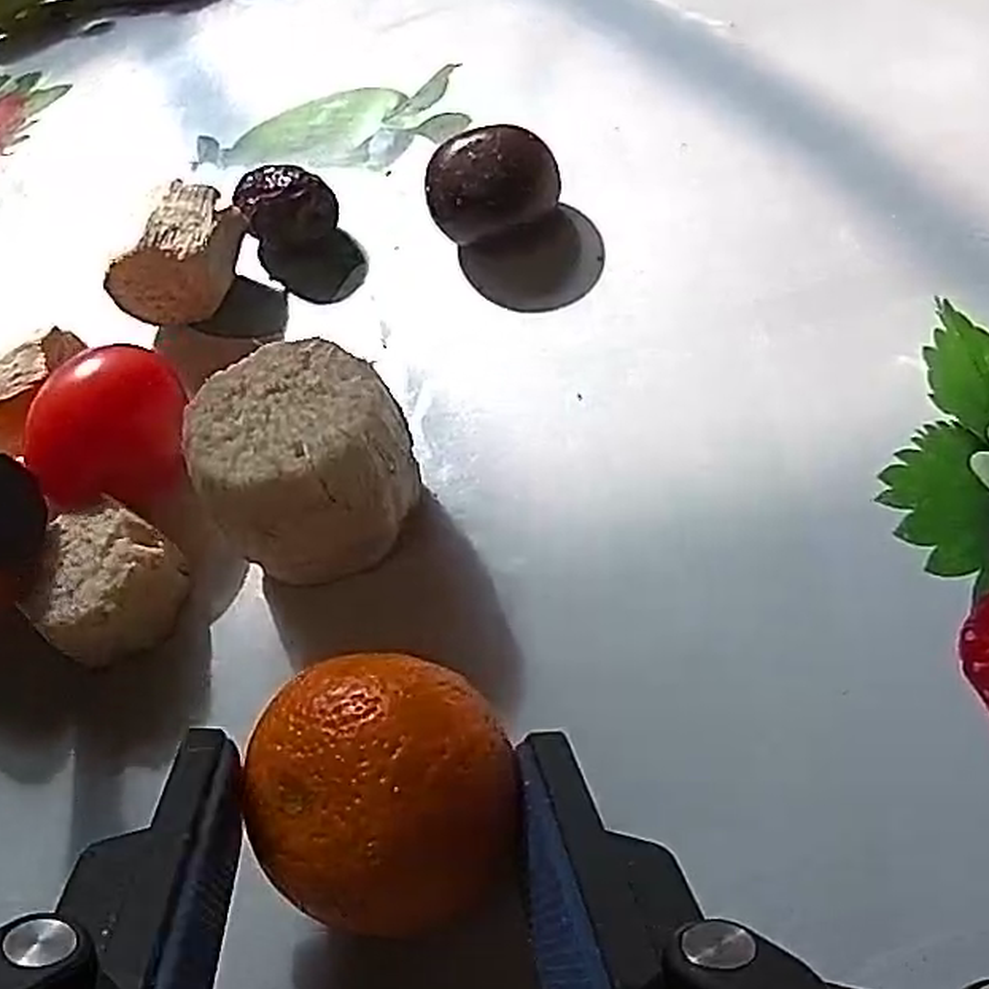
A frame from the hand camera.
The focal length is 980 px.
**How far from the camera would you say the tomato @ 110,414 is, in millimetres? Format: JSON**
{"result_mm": 166}

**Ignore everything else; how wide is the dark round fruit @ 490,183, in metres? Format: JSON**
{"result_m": 0.027}

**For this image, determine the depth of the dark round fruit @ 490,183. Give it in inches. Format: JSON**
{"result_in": 6.9}

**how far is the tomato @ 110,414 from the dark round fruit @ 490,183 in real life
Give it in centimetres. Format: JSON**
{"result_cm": 8.2}

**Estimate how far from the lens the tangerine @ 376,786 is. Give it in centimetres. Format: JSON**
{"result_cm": 10.4}

